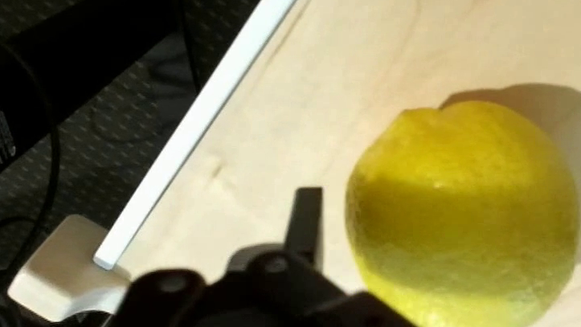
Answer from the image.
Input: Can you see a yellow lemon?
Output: yes
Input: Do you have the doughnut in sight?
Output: no
